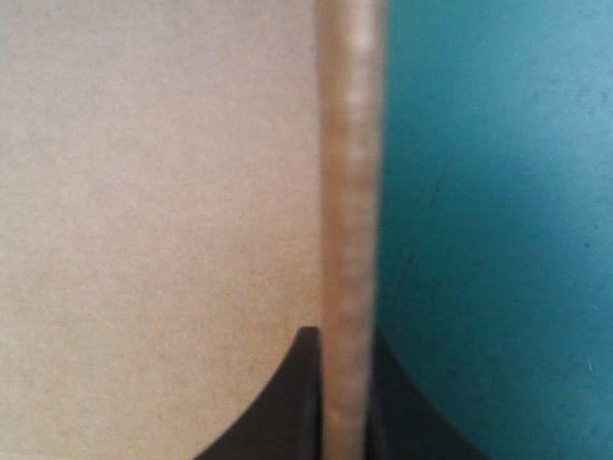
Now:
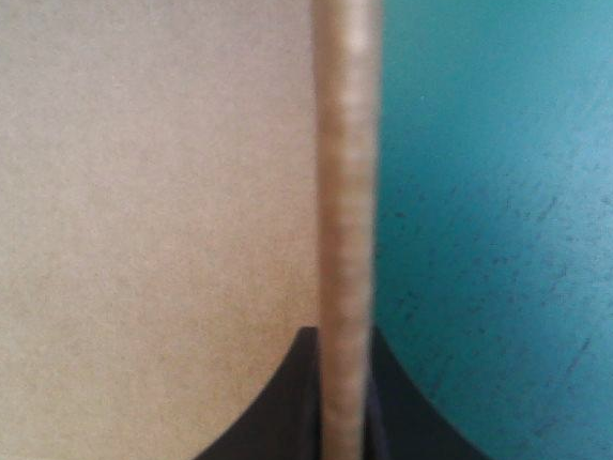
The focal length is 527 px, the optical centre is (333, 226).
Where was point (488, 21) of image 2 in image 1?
out of view
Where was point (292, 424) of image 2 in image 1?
on the gripper
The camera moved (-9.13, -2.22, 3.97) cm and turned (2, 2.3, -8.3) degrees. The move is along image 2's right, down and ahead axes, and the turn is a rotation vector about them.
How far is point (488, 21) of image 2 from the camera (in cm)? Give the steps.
Match in image 1: out of view, so can't triangulate
Depth by eye: about 30.5 cm
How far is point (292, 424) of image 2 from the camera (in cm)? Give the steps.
Match in image 1: it moves with the camera, so can't triangulate
Depth by eye: about 7.9 cm
